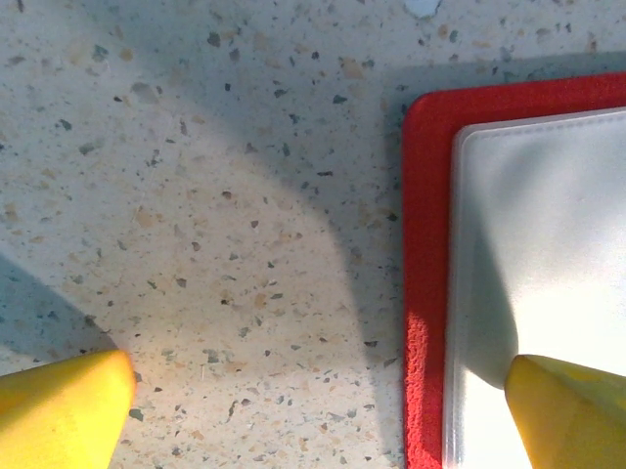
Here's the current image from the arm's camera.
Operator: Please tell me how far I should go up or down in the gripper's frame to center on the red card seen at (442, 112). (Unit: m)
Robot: Up: 0.060m
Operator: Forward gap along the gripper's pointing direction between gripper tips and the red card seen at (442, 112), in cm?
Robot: ~1.1cm
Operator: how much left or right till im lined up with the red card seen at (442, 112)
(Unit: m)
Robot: Right: 0.024m
